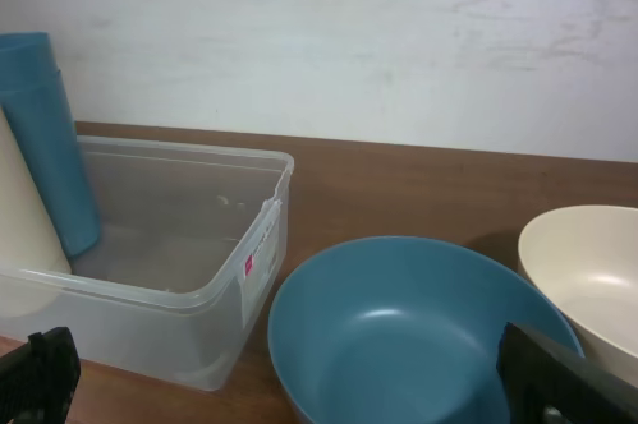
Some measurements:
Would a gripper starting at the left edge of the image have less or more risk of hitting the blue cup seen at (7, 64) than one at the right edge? More
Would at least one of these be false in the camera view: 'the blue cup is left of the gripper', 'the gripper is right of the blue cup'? No
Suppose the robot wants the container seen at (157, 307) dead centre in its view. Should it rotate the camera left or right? Left
